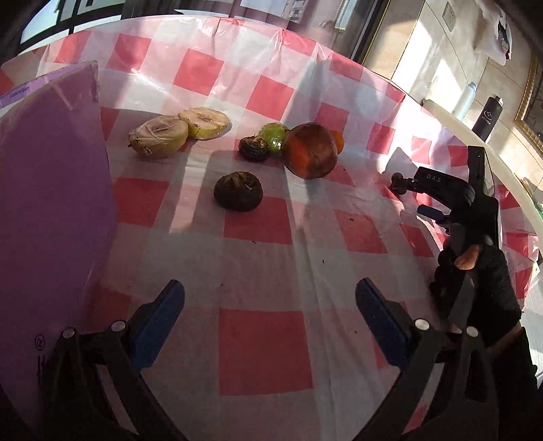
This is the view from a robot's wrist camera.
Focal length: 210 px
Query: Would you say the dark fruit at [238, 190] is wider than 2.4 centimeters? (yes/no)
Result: Yes
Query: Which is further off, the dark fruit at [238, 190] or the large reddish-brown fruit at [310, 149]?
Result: That's the large reddish-brown fruit.
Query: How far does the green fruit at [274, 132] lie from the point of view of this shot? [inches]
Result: 9.9 inches or so.
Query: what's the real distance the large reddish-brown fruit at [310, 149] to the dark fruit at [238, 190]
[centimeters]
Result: About 9.1 centimeters, straight-line.
